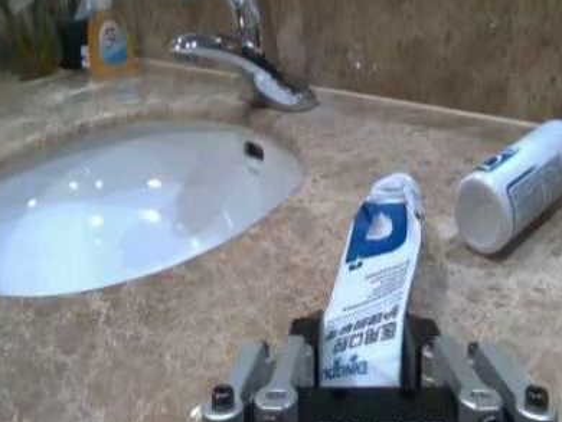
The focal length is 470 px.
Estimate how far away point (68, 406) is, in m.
0.224
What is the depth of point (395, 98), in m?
0.572
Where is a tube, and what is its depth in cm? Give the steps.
Position in the image: (372, 281)
Edges: (339, 276), (409, 286)
Apparent size = √((409 - 339)² + (286 - 276)²) = 71 px
True size ≈ 3.4 cm
Depth = focal length × true size / apparent size = 470 × 3.4 / 71 = 22.5 cm
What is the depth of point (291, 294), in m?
0.277
